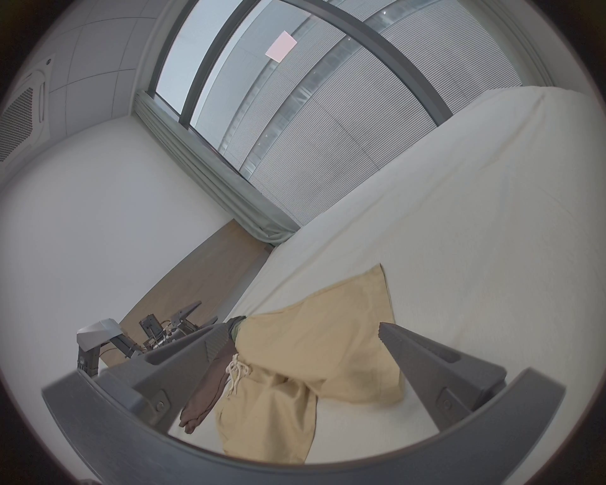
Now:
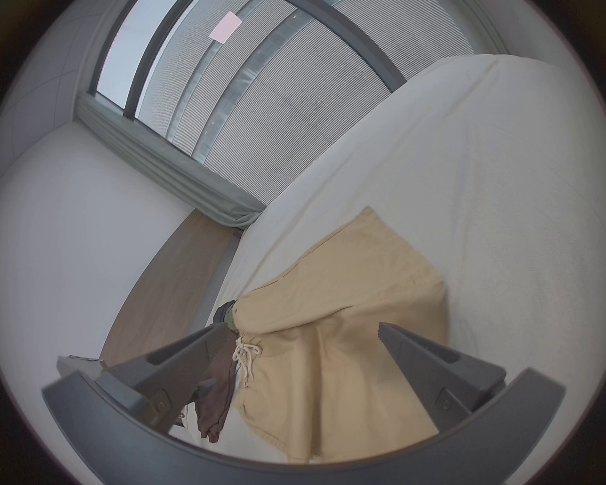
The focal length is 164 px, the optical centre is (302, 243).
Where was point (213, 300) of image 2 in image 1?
[229, 309]
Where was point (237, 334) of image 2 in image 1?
[235, 349]
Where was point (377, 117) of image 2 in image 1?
[416, 155]
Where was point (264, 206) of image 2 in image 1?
[298, 227]
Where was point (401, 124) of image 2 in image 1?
[437, 168]
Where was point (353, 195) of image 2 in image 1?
[371, 245]
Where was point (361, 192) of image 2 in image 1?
[379, 244]
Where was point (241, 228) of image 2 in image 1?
[273, 245]
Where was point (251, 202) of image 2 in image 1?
[285, 222]
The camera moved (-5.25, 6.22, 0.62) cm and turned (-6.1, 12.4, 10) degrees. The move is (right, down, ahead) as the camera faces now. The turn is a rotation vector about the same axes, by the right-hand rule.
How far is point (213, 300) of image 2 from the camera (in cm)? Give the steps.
In image 1: (229, 309)
Lens distortion: too large to triangulate
Estimated depth ≈ 94.5 cm
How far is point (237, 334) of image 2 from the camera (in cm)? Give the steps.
In image 1: (235, 349)
Lens distortion: too large to triangulate
Estimated depth ≈ 46.1 cm
